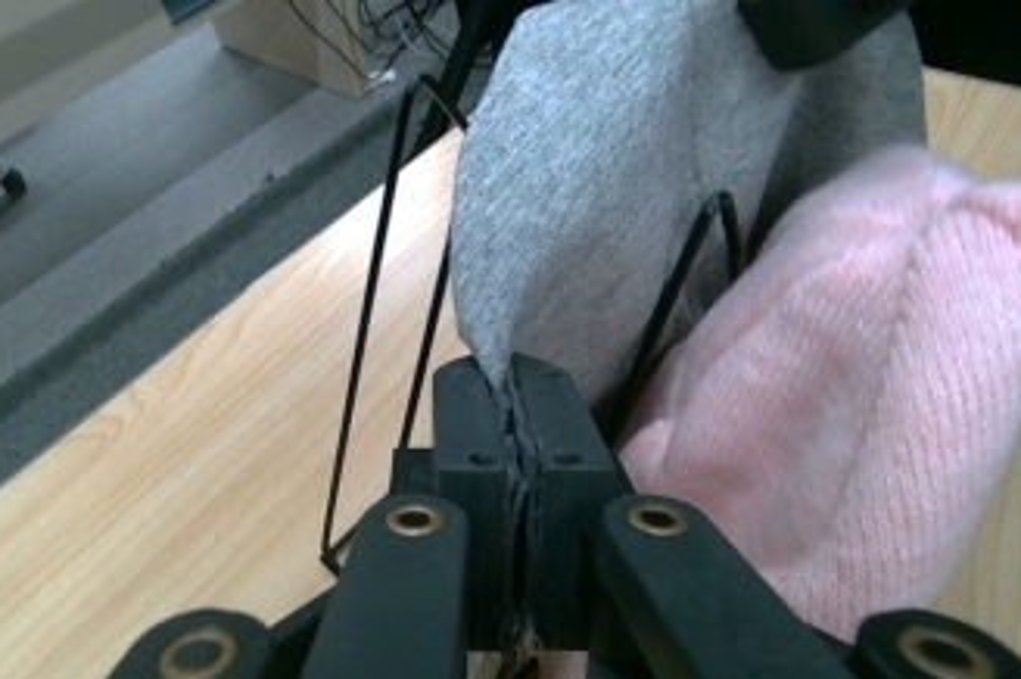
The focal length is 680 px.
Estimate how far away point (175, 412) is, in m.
0.356
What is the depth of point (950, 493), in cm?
9.5
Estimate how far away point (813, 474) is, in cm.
11.2
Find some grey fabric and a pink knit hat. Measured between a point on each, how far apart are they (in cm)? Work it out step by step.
Grey fabric: at (639, 113), depth ≈ 11.8 cm
Pink knit hat: at (826, 418), depth ≈ 11.3 cm
Offset across the image ≈ 6.1 cm
Depth offset = 11.8 - 11.3 = 0.5 cm
Straight-line distance = sqrt(offset across the image^2 + depth offset^2) = sqrt(6.1^2 + 0.5^2) = 6.1 cm
